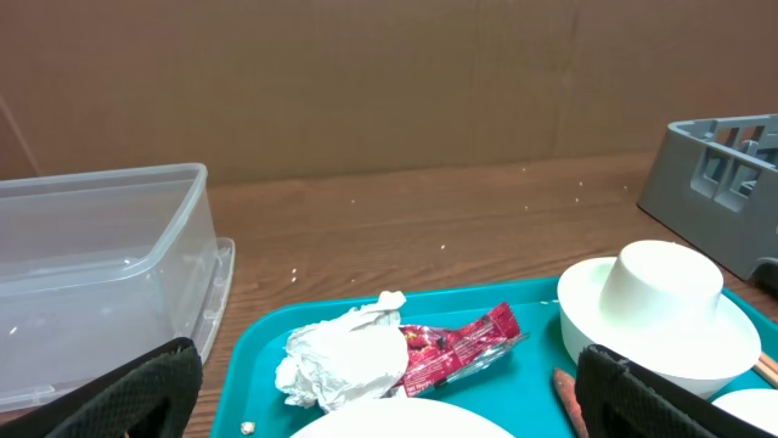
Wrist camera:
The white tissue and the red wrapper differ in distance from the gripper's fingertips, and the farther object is the red wrapper.
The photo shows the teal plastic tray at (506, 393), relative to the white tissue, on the right.
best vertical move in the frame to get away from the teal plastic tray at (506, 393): up
